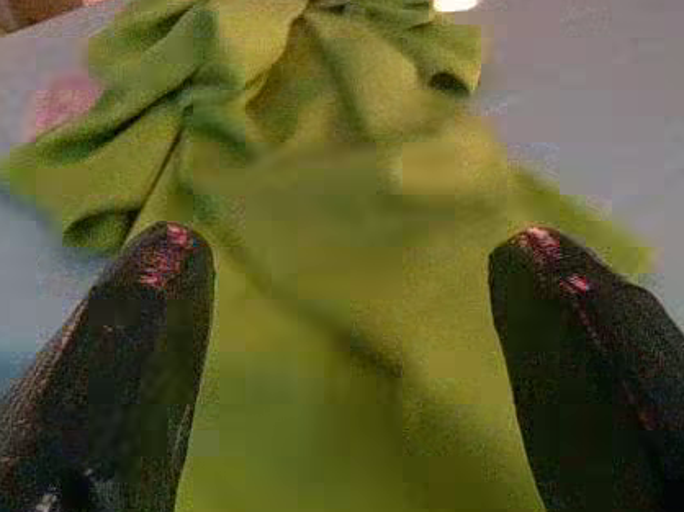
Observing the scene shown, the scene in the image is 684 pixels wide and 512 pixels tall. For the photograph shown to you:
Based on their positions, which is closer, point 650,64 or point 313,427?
point 313,427

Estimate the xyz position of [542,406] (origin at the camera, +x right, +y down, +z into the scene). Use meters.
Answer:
(0.025, 0.019, 0.087)

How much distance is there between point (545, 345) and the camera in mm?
85

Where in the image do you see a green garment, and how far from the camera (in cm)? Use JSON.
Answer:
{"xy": [315, 141], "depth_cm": 24.3}

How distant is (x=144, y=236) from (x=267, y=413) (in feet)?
0.261

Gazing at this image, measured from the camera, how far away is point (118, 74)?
0.260 metres

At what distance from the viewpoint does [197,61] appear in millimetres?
252

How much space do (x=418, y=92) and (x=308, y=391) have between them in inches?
6.46

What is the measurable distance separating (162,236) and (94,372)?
3.3cm

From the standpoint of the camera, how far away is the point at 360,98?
26.2 centimetres

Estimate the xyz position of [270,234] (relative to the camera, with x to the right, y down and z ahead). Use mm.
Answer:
(-22, -6, 202)

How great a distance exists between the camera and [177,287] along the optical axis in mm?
79

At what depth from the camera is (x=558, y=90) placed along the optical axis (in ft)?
1.364

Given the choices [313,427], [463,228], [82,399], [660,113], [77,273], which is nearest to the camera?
[82,399]

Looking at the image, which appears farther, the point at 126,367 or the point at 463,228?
the point at 463,228

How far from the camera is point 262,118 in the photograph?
26.3 centimetres

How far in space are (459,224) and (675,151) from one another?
191 mm

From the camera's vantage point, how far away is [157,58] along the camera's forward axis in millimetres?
253
